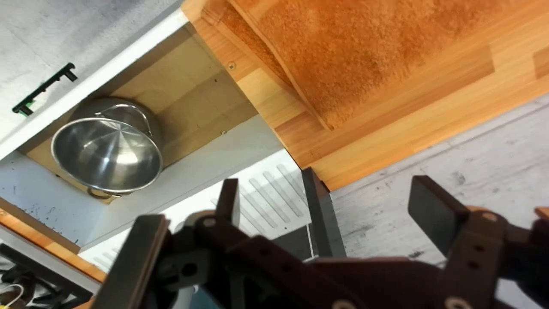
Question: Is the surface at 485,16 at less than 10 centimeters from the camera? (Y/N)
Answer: N.

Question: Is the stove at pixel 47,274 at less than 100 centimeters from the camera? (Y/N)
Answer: Y.

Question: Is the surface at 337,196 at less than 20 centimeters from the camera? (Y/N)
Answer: N.

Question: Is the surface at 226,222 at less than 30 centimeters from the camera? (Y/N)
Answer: Y.

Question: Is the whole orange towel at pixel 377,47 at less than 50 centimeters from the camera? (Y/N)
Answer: Y.

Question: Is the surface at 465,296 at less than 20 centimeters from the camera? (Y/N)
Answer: Y.

